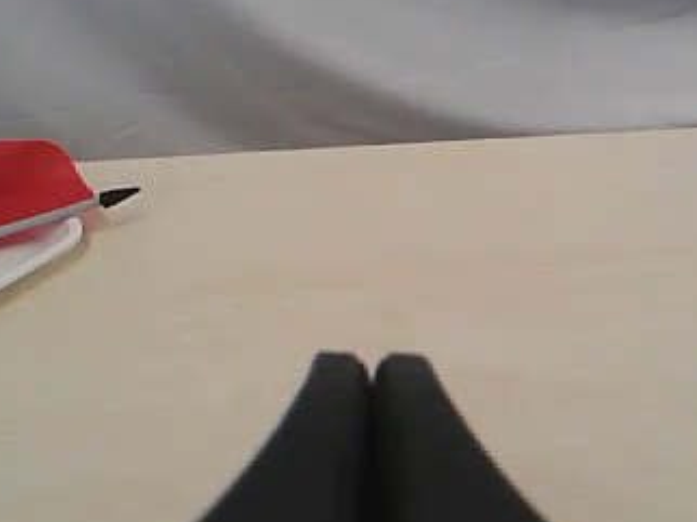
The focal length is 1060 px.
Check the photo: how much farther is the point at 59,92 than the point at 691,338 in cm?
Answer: 65.7
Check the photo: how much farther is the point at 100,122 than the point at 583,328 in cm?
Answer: 67.1
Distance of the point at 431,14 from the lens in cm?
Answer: 116.9
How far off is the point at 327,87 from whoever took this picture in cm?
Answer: 119.8
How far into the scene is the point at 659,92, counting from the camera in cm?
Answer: 125.1
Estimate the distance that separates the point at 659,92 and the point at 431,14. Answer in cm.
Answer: 29.5
